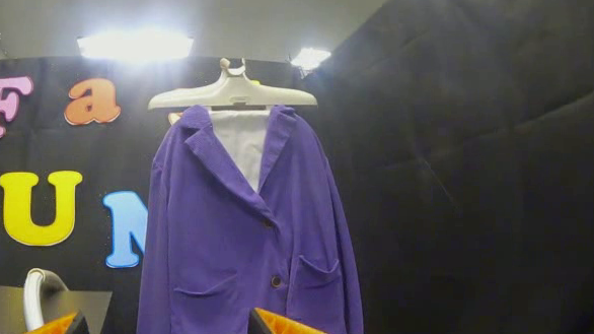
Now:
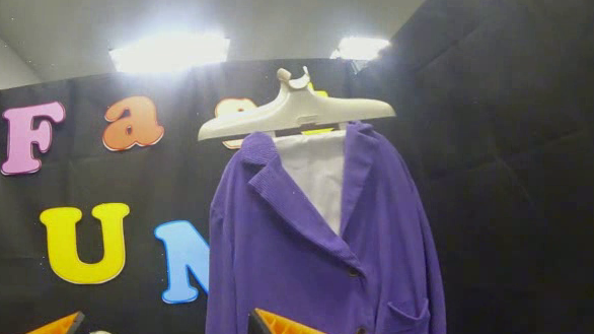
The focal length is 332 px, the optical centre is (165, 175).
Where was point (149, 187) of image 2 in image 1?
[102, 159]
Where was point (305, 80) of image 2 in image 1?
[242, 69]
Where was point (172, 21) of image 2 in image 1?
[143, 15]
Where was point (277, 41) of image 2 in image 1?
[233, 42]
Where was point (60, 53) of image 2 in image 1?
[34, 33]
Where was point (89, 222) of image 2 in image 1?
[44, 188]
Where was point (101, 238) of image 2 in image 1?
[54, 202]
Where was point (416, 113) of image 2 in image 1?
[347, 113]
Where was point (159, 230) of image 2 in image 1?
[107, 199]
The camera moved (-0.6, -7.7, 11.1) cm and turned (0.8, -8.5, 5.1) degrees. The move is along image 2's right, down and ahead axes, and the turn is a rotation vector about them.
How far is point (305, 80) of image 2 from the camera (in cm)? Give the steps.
Same point in image 1: (242, 69)
Lens distortion: too large to triangulate
Depth by eye ≈ 55.6 cm
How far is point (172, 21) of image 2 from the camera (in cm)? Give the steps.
Same point in image 1: (143, 15)
Lens distortion: too large to triangulate
Depth by eye ≈ 264.7 cm
